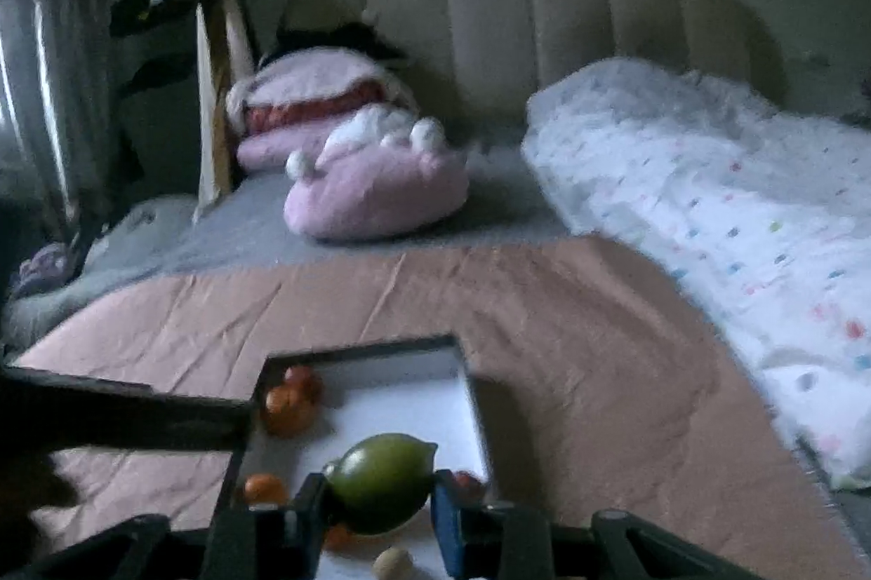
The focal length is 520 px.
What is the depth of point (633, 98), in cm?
122.8
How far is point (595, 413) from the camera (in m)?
0.405
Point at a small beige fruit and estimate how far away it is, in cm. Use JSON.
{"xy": [393, 567], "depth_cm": 28.5}
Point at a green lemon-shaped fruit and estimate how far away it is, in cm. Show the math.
Pixel: (381, 482)
Endpoints: (339, 499), (432, 464)
Apparent span = sqrt((432 - 339)^2 + (499 - 464)^2) = 99 px
Actual span ≈ 2.8 cm
Distance from the camera = focal length * actual span / apparent span = 520 * 2.8 / 99 = 14.7 cm
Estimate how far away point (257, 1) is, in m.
1.752
